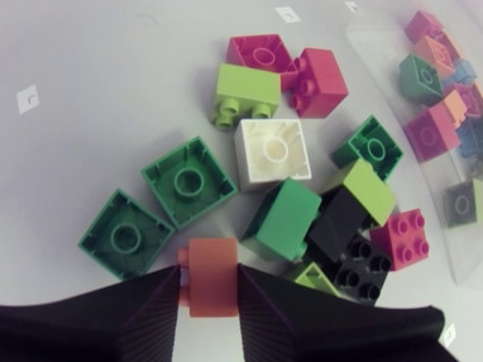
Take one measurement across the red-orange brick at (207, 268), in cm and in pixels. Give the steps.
True size ≈ 3.1 cm
Opposite edges: (207, 238), (208, 317)
Size in the image = √((208 - 207)² + (317 - 238)²) = 79 px
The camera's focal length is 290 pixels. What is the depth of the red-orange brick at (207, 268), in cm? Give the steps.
Distance from the camera = focal length × true size / size in the image = 290 × 3.1 / 79 = 11.4 cm
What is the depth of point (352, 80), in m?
0.181
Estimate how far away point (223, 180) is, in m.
0.131
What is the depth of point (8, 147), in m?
0.142
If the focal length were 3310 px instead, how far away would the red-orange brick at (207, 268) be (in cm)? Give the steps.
Distance from the camera = focal length × true size / size in the image = 3310 × 3.1 / 79 = 129.9 cm
